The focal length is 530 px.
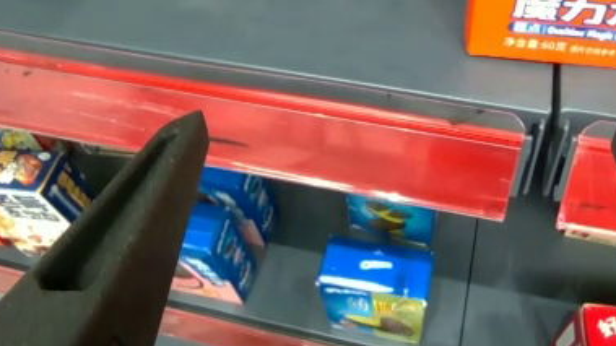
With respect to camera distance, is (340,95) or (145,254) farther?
(340,95)

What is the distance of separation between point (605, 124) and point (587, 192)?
0.03 m

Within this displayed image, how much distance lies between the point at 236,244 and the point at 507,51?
1.357ft

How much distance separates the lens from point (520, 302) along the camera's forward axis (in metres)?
0.57

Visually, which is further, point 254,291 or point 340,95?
point 254,291

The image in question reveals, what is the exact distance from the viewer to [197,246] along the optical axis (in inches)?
20.34

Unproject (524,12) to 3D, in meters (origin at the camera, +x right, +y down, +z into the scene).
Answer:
(0.082, -0.061, 0.192)

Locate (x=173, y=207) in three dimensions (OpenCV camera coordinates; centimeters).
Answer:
(-2.5, 0.6, 10.6)

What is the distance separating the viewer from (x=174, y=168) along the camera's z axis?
105mm

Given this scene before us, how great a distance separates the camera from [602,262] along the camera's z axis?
574 mm

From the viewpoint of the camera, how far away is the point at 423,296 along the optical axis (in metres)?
0.47

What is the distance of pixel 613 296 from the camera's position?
0.55 m

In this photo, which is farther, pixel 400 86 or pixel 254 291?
pixel 254 291

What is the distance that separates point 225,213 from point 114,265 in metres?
0.46

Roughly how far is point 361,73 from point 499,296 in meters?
0.44

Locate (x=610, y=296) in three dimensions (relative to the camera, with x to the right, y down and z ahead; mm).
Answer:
(331, 137, 554)

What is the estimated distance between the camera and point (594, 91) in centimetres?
19.9

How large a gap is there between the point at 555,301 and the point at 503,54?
443 millimetres

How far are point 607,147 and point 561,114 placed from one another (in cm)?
2.1

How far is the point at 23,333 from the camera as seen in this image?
0.07 m

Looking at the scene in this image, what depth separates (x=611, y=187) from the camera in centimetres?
19.5

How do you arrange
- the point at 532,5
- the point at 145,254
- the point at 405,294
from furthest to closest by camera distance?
the point at 405,294 → the point at 532,5 → the point at 145,254

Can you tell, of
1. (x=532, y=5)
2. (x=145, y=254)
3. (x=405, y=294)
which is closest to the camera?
(x=145, y=254)
